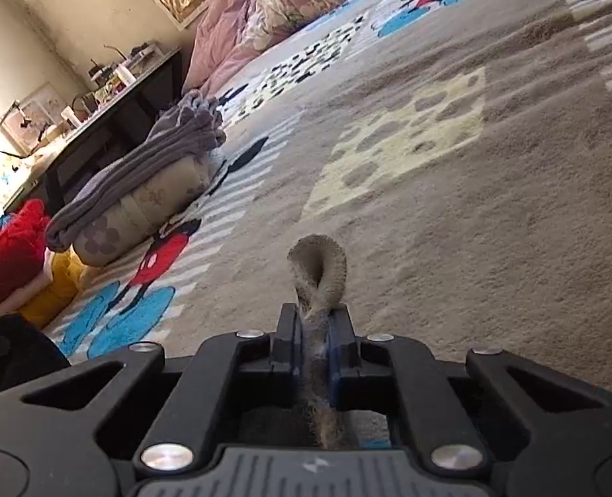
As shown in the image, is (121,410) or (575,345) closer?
(121,410)

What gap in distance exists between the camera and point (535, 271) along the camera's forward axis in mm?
182

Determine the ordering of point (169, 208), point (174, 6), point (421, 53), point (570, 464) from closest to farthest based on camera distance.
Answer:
point (570, 464), point (421, 53), point (169, 208), point (174, 6)

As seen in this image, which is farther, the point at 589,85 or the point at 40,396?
the point at 589,85

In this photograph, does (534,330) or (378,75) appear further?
(378,75)

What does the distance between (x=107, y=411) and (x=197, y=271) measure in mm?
349

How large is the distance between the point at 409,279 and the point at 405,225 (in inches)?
1.82

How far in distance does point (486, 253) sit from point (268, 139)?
1.308 feet

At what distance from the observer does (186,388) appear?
7.8 centimetres

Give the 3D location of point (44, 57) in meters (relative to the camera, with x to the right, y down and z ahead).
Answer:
(-1.376, -0.961, 2.182)

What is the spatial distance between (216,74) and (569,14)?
144.0 centimetres

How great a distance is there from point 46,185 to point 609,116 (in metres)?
1.618

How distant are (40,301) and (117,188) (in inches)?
8.09

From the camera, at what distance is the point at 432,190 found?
0.909 feet

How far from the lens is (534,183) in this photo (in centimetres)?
22.1

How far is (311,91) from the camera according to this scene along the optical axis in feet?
2.084

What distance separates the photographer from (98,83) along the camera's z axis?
7.259ft

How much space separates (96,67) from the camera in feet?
7.308

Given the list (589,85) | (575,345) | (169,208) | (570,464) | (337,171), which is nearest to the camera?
(570,464)

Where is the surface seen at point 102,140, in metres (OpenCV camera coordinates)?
(-1.043, -0.534, 2.338)

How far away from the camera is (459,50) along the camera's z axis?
0.410 metres

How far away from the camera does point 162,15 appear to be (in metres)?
1.963

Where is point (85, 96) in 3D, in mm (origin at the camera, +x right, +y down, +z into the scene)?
(-1056, -698, 2103)
